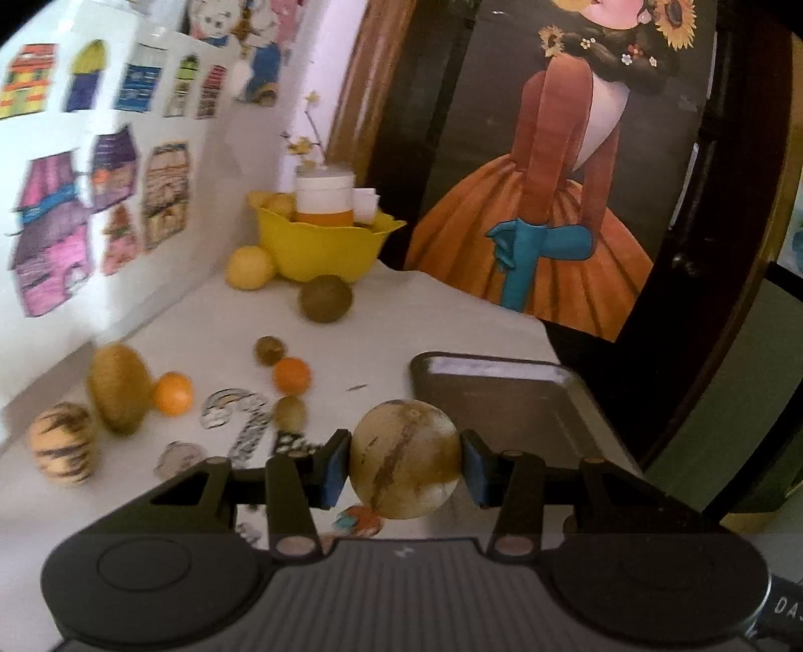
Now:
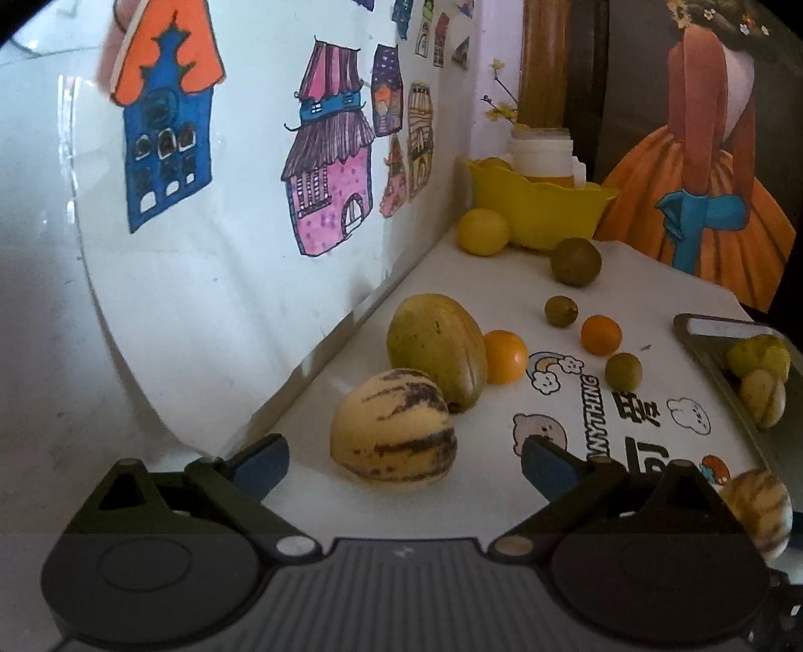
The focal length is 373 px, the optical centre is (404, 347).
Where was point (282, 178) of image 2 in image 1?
[9, 268]
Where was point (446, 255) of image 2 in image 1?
[210, 289]
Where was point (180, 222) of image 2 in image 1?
out of view
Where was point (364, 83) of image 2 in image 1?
[80, 174]
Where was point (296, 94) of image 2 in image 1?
[12, 209]
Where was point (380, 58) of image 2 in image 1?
[99, 147]
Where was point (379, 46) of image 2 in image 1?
[98, 137]
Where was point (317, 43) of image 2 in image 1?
[32, 162]
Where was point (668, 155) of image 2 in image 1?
[506, 184]
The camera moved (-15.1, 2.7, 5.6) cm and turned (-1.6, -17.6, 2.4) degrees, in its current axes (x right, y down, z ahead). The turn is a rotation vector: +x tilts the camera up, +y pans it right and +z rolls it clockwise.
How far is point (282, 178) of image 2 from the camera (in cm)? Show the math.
In image 1: (9, 268)
Lens distortion: too large to triangulate
Depth by eye ≈ 14.0 cm
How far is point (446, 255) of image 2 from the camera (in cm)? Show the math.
In image 1: (210, 289)
Lens distortion: too large to triangulate
Depth by eye ≈ 40.2 cm
